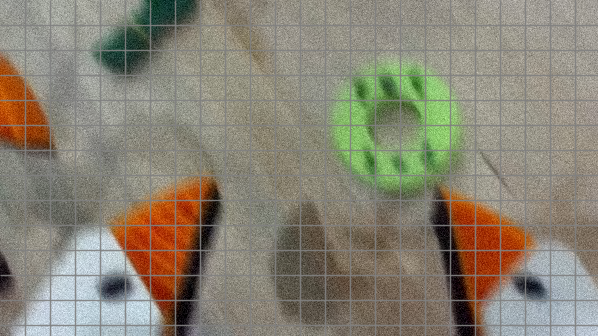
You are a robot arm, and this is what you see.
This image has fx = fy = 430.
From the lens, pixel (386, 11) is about 34.0cm away.
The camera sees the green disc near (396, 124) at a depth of 31.6cm.
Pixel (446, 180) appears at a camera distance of 30.5cm.
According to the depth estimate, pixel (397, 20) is 33.6cm from the camera.
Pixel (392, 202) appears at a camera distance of 31.2cm.
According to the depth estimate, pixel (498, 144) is 30.1cm from the camera.
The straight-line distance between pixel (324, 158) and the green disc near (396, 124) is 6.1cm.
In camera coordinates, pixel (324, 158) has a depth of 33.1cm.
